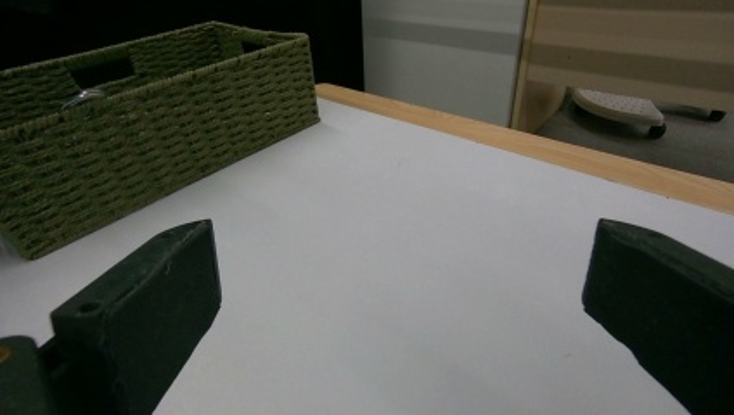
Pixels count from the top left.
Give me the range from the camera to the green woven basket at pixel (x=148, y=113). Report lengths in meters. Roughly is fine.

0.39 meters

